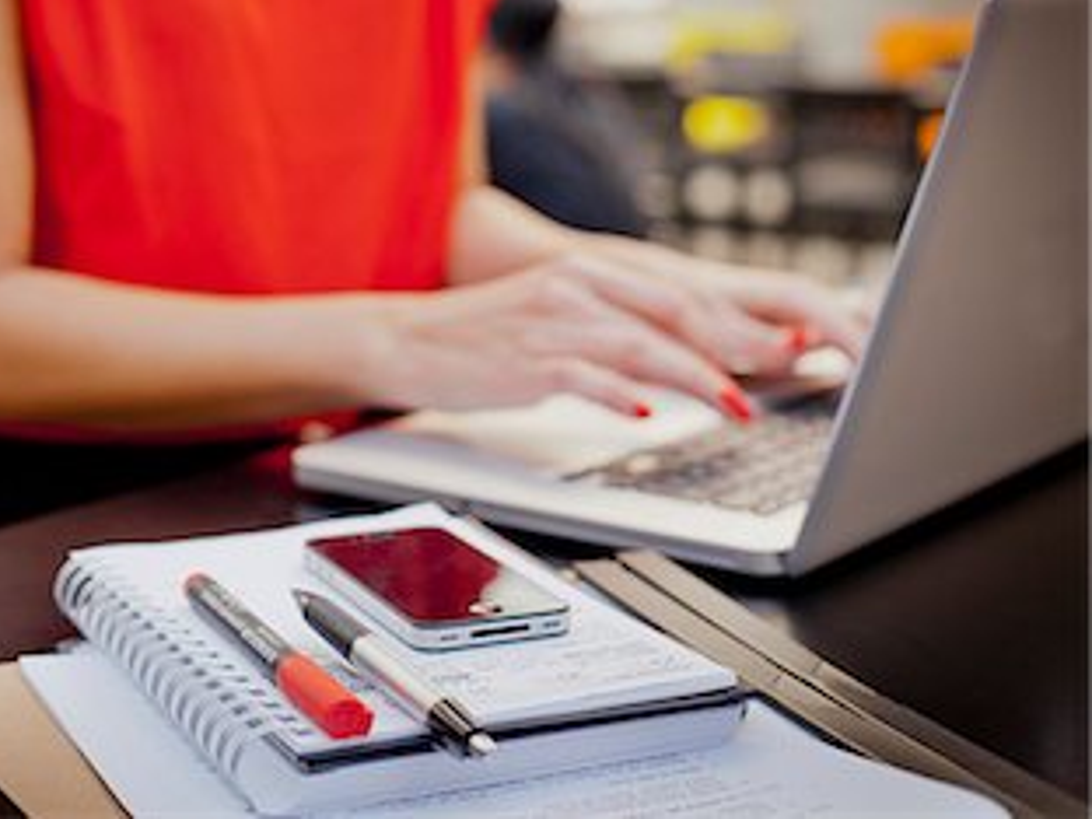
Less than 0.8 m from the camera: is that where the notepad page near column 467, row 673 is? No.
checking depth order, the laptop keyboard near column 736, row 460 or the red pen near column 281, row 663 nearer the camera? The red pen, I think.
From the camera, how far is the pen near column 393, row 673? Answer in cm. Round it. Roughly 101 cm from the viewpoint.
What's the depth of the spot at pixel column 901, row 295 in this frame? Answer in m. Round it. That's 1.22 m.
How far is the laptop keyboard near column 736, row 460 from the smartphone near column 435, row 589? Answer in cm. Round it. That's roughly 36 cm.
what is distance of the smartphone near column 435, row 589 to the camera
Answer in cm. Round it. Maybe 107 cm.
